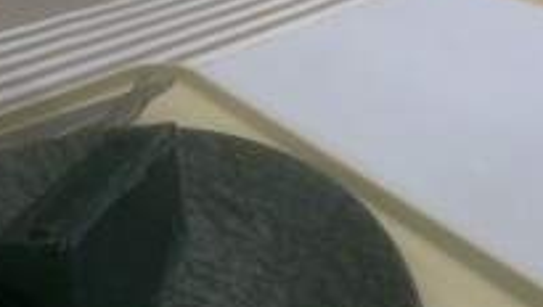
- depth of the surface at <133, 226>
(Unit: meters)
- 0.080 meters or so.
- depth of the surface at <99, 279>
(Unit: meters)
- 0.072 meters or so.
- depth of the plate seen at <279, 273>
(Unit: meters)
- 0.237 meters or so.
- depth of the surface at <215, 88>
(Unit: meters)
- 0.369 meters or so.
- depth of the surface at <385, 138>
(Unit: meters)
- 0.334 meters or so.
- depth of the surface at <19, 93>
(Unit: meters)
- 0.389 meters or so.
